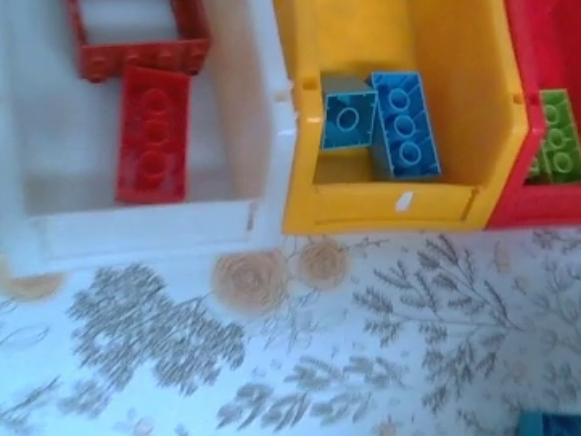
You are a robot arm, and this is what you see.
What's the as-the-crow-flies distance from pixel (440,95) to pixel (527,403) in inches? Tell me briefly.

Roughly 7.5 inches in a straight line.

is pixel (47,203) further away than 5 inches from cam

Yes.

Work out whether pixel (2,68) or pixel (171,60) is the more distant one. Answer in a sentence.

That would be pixel (171,60).

If you stretched a string from pixel (213,16) straight to pixel (171,60), how long would it be in inches? Tell me briefly.

approx 1.3 inches

In this image, which is closer: pixel (279,364) or pixel (440,95)? Answer in a sentence.

It's pixel (279,364).

Guess how far pixel (527,403) is from the lens. Give it in inches. Answer in a sentence.

The camera is 14.3 inches from pixel (527,403).

